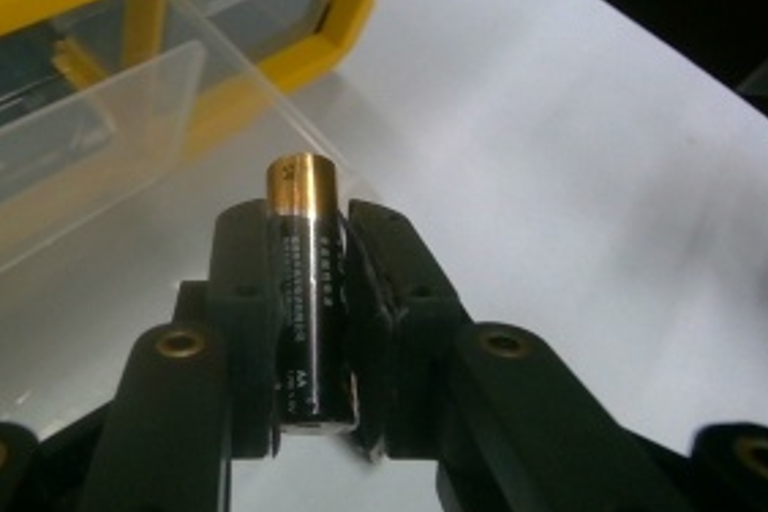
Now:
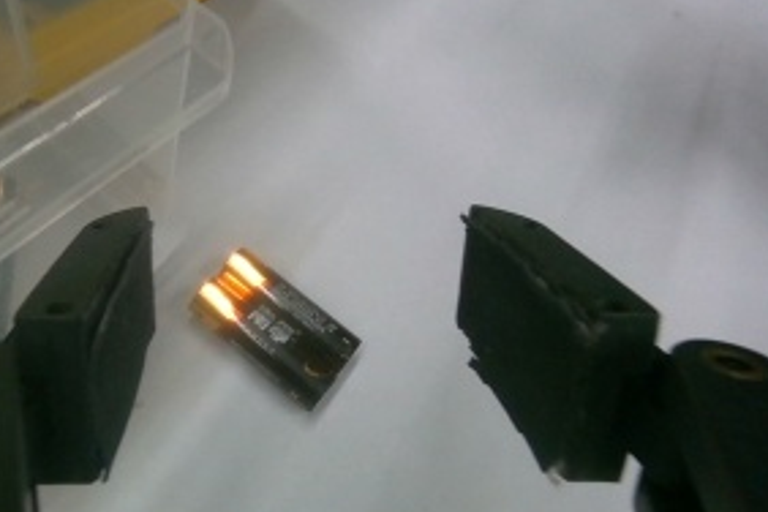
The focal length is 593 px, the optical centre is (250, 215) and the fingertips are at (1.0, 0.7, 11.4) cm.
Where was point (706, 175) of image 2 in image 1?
[694, 291]
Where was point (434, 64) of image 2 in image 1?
[482, 164]
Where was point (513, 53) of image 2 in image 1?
[548, 161]
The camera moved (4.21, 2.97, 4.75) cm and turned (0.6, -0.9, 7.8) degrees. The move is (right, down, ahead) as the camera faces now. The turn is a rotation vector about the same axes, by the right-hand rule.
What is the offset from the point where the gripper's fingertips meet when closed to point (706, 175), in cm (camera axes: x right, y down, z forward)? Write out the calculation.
Match in image 1: (694, 291)
Lens distortion: small
With the camera's turn undone = (694, 291) rotated by (-0.6, 0.9, -7.8) degrees = (716, 236)
Disparity in y = 236 - 175 = 61 px
Pixels from centre = 236 - 215 = 21 px
Depth = (focal length * move down - pixels from centre * move ahead) / disparity = (593 * 2.97 - 21 * 4.75) / 61 = (1761.21 - 99.75) / 61 = 1661.46 / 61 = 27.2 cm
Right of the camera ~ 21.2 cm
Down from the camera ~ -1.9 cm
Offset = (right, down, depth) - fingertips = (21.2, -1.9, 27.2) - (1.0, 0.7, 11.4) = (20.2, -2.6, 15.8) cm
Would closing now pinch that exact spot? no
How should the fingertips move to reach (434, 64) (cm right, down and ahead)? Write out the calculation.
Match in image 1: (482, 164)
Lens distortion: small
With the camera's turn undone = (482, 164) rotated by (-0.6, 0.9, -7.8) degrees = (484, 138)
Disparity in y = 138 - 64 = 74 px
Pixels from centre = 138 - 215 = -77 px
Depth = (focal length * move down - pixels from centre * move ahead) / disparity = (593 * 2.97 - (-77) * 4.75) / 74 = (1761.21 - (-365.75)) / 74 = 2126.96 / 74 = 28.7 cm
Right of the camera = (x - centre x) * depth / focal length = (434 - 250) * 28.7 / 593 = 8.9 cm
Down from the camera = (y - centre y) * depth / focal length = (64 - 215) * 28.7 / 593 = -7.3 cm
Offset = (right, down, depth) - fingertips = (8.9, -7.3, 28.7) - (1.0, 0.7, 11.4) = (7.9, -8.0, 17.3) cm
Would closing now pinch that exact spot? no
